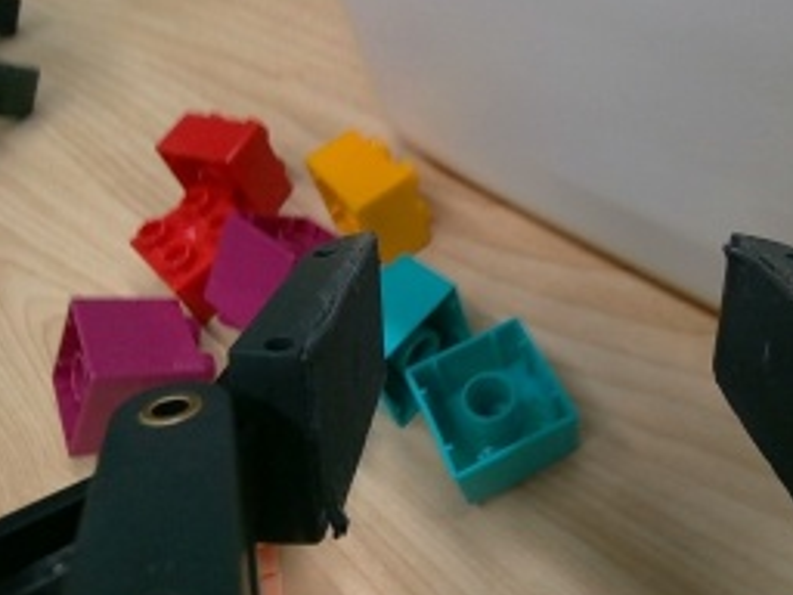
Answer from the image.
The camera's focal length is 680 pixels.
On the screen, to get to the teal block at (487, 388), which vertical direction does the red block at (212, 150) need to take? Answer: Down
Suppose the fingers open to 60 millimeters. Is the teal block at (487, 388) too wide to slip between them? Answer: Nope
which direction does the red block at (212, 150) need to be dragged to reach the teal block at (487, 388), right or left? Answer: Right
